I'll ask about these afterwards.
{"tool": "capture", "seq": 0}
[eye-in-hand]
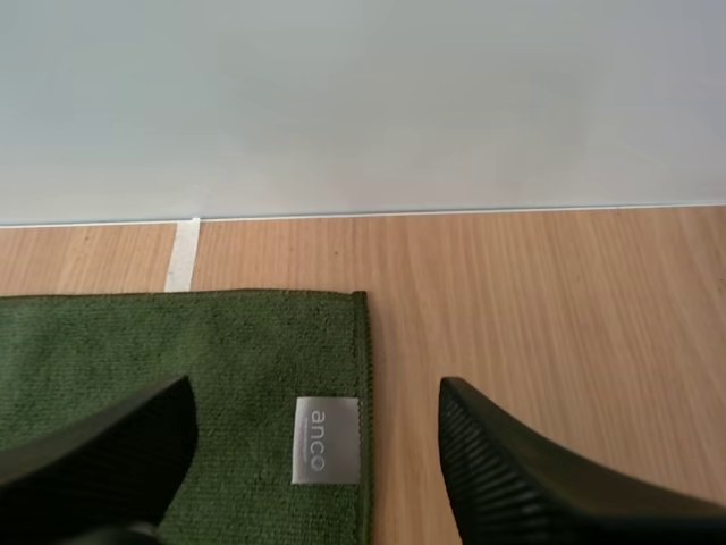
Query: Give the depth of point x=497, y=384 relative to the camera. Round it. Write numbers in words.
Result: eighteen centimetres
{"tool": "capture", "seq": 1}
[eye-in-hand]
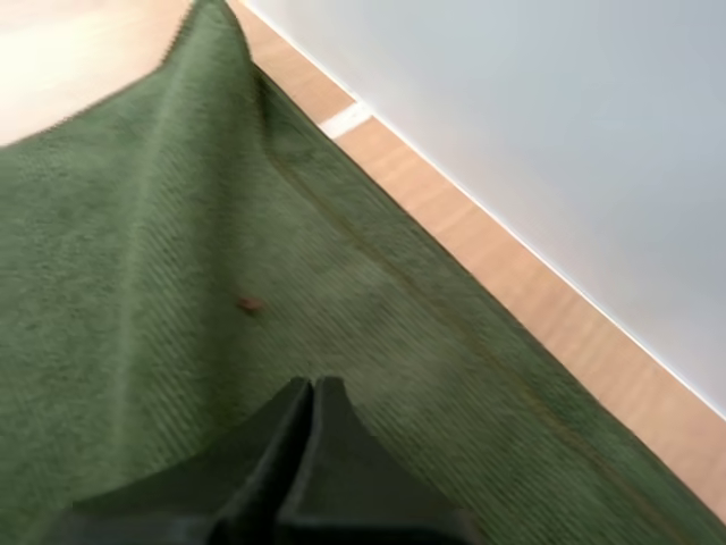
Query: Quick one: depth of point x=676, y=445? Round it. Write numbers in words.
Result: fourteen centimetres
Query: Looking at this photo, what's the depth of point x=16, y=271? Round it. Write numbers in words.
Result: sixteen centimetres
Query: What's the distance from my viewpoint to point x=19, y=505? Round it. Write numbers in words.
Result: thirteen centimetres
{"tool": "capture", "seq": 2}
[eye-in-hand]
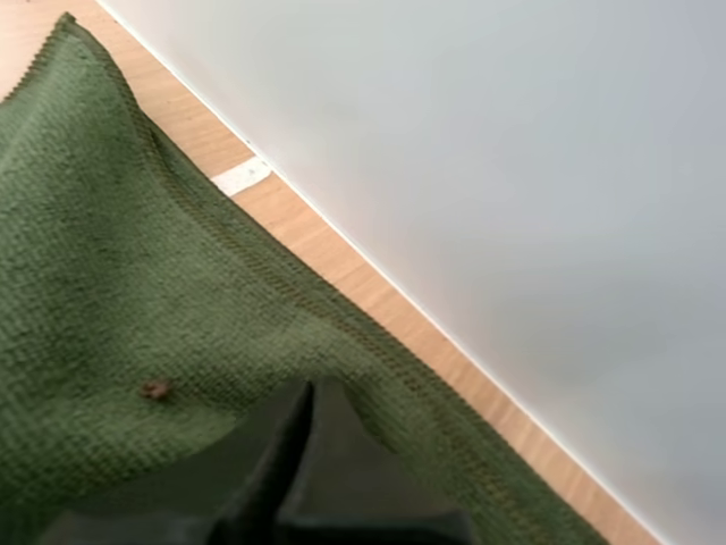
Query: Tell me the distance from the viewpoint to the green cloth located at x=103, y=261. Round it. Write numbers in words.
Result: thirteen centimetres
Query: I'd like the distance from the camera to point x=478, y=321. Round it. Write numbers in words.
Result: fourteen centimetres
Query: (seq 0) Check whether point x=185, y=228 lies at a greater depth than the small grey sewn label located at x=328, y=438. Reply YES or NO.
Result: YES
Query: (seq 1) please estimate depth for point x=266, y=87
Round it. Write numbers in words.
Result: twenty-one centimetres
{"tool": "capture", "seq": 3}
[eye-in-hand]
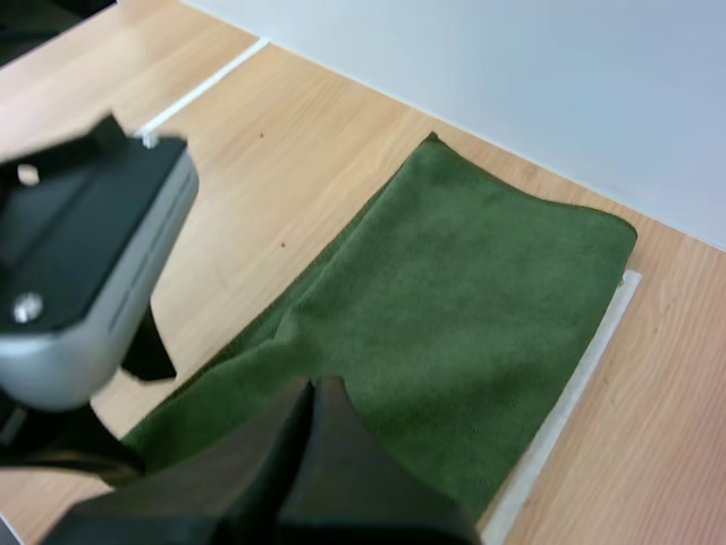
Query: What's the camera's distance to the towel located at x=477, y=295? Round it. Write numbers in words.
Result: thirty-two centimetres
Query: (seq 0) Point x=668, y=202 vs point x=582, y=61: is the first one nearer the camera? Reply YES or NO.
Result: NO
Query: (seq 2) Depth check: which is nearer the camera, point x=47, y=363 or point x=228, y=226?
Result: point x=47, y=363
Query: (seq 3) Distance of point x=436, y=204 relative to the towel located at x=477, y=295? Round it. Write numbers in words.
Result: nine centimetres
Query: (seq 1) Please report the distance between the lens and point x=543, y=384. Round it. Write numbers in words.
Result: fifteen centimetres
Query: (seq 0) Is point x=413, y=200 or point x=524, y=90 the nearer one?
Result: point x=524, y=90
